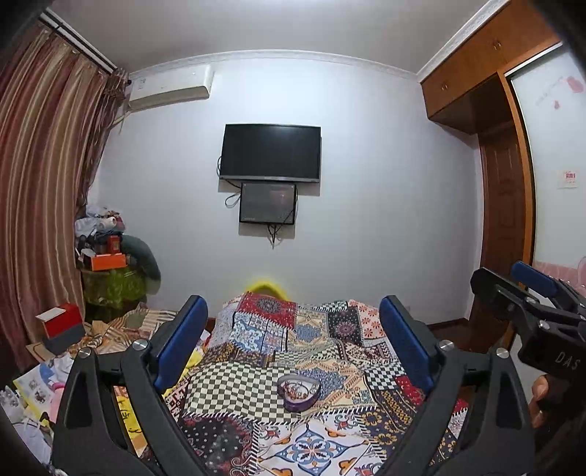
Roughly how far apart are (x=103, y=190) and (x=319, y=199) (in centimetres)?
200.2

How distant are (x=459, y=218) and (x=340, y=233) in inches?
48.68

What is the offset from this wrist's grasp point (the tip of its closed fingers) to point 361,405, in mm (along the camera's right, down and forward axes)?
(141, 318, 222)

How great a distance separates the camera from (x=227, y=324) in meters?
0.758

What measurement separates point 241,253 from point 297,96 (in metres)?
1.339

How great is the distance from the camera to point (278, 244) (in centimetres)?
166.1

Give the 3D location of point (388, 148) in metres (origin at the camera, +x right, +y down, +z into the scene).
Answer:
(0.785, -0.728, 1.650)

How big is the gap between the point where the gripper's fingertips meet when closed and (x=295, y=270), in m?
1.568

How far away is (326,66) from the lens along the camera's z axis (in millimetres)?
1579

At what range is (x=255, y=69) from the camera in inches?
61.08

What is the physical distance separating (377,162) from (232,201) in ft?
3.863

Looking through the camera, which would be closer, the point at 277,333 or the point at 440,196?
the point at 277,333

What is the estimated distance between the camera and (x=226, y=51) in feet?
4.844

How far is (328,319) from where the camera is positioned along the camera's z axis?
94.9cm

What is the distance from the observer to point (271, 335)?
76.3 centimetres

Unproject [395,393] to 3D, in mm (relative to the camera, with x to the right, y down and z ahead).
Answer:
(246, 380, 405)

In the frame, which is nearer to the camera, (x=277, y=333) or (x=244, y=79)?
(x=277, y=333)

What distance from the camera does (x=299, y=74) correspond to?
1575mm

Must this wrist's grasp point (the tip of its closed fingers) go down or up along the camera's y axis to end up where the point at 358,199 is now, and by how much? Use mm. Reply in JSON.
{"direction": "up", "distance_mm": 313}

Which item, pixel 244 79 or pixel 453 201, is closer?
pixel 244 79

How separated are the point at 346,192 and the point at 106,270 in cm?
185.2

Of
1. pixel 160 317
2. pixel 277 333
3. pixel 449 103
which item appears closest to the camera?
pixel 277 333

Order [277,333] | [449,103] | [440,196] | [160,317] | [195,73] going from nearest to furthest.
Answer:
[277,333]
[160,317]
[449,103]
[195,73]
[440,196]

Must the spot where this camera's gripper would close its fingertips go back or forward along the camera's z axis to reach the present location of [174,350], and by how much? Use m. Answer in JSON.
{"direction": "back", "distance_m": 0.049}

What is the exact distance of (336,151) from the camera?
163.3 cm

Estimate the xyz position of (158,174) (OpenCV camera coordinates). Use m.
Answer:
(-1.115, -0.505, 1.572)

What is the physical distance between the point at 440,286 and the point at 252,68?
8.612 ft
